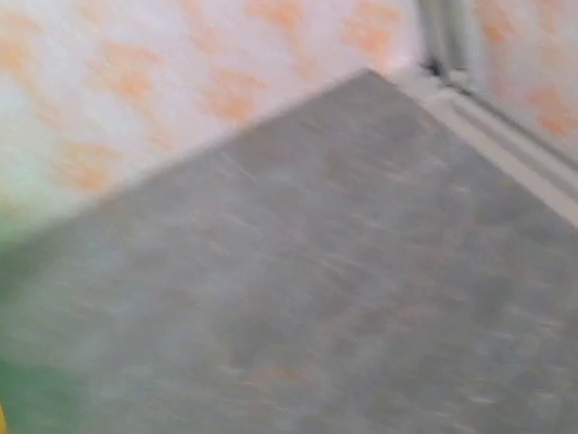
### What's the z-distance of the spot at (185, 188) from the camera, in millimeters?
That's 515mm.

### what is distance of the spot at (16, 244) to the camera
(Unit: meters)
I'd estimate 0.533m.

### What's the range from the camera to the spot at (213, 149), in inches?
Roughly 21.5in from the viewpoint.

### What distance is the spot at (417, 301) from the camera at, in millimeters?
I'd say 354mm.

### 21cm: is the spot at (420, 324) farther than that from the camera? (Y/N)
Y

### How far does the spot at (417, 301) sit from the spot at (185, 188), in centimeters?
Around 24.0cm.

